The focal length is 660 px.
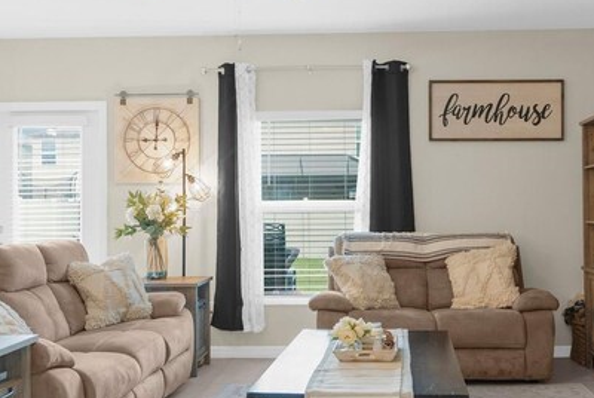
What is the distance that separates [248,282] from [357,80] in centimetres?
192

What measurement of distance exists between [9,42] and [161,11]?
1702 mm

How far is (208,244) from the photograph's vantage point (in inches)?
225

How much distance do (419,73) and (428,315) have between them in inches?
82.2

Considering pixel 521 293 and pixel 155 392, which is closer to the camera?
pixel 155 392

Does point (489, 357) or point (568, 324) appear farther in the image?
point (568, 324)

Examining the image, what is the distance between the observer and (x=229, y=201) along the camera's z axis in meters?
5.54

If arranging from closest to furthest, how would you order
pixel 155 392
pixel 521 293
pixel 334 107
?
1. pixel 155 392
2. pixel 521 293
3. pixel 334 107

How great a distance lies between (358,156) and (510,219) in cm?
137

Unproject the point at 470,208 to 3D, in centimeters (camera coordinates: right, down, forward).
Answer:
(144, 8, 542)

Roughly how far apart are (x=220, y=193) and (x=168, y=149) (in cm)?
62

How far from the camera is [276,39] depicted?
565 cm

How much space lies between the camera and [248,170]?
5.57m

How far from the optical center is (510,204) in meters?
5.38

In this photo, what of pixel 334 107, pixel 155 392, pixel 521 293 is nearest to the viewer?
pixel 155 392

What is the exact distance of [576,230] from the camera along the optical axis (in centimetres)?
528

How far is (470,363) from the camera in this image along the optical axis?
4.44 metres

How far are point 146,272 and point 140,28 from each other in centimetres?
201

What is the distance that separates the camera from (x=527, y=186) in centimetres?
535

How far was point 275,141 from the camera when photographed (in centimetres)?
571

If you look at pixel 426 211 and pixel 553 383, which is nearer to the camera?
pixel 553 383

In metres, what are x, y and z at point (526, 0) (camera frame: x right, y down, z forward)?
(1.63, -1.41, 4.61)

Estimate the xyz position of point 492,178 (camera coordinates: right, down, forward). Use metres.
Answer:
(1.62, -0.17, 5.40)
